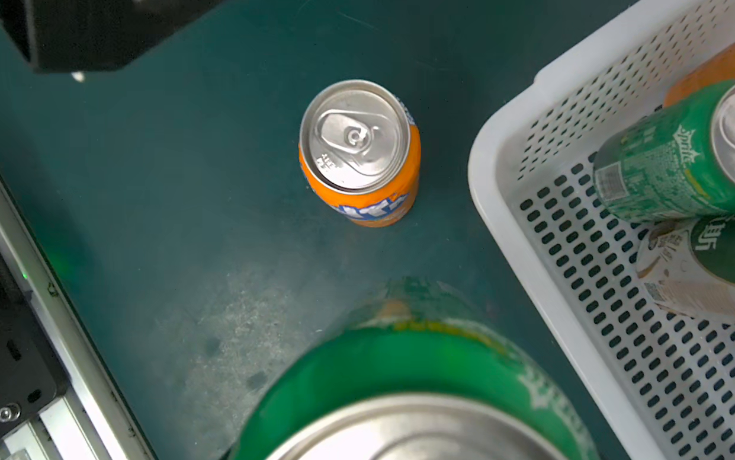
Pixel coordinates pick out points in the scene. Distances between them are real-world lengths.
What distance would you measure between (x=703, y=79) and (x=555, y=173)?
0.11 m

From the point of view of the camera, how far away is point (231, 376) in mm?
316

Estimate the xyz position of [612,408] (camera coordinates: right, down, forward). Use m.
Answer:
(0.123, 0.083, 0.189)

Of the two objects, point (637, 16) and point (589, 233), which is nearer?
point (637, 16)

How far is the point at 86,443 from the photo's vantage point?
31.8 cm

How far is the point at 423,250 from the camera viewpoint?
1.020 feet

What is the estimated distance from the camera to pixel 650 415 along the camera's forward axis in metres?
0.28

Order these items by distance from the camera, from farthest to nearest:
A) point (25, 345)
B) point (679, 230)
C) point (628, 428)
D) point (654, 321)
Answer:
point (25, 345) > point (654, 321) > point (679, 230) > point (628, 428)

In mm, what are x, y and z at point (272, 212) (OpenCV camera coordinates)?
(-74, -13, 325)

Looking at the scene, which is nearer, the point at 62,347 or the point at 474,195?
the point at 474,195

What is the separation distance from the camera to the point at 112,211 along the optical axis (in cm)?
33.6

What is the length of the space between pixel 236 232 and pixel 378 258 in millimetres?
115

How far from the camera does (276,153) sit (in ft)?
1.08

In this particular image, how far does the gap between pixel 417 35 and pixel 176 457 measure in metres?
0.36

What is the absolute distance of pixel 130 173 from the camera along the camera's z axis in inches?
13.32

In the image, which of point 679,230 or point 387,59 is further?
point 387,59

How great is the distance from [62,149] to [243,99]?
150 mm

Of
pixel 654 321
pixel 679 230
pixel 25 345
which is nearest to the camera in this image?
pixel 679 230

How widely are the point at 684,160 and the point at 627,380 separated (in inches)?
6.68

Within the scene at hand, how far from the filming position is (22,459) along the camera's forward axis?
32.1 cm

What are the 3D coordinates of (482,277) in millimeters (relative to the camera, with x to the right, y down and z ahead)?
(92, 35, 305)

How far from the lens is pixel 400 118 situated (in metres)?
0.20

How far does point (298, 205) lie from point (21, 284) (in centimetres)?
21.7
